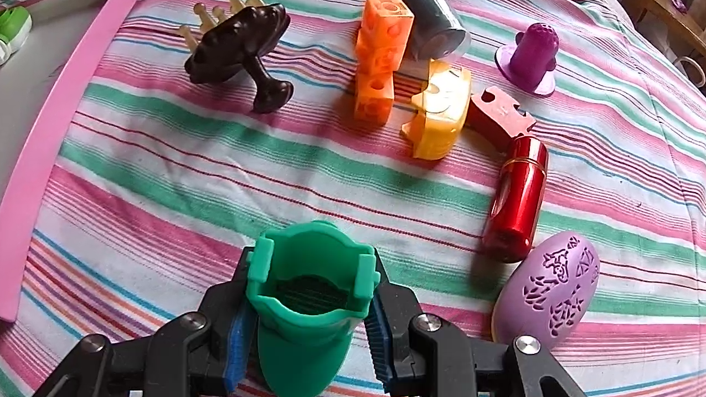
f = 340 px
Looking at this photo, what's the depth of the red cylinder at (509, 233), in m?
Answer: 0.128
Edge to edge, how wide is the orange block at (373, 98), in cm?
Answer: 2.0
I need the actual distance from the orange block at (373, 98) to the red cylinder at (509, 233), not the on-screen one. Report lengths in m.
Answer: 0.095
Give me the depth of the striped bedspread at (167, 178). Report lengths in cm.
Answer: 15.9
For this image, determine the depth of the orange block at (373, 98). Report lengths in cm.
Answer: 17.2
